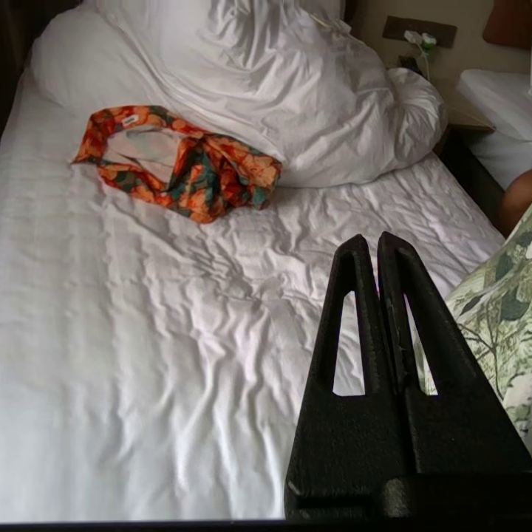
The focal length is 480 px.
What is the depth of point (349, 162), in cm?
119.6
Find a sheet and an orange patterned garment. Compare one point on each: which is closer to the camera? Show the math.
Sheet: pixel (121, 389), depth ≈ 70.8 cm
Orange patterned garment: pixel (187, 168), depth ≈ 101.5 cm
Depths: 70.8 < 101.5
Closer: sheet
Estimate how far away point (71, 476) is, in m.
0.602
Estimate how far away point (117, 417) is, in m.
0.674
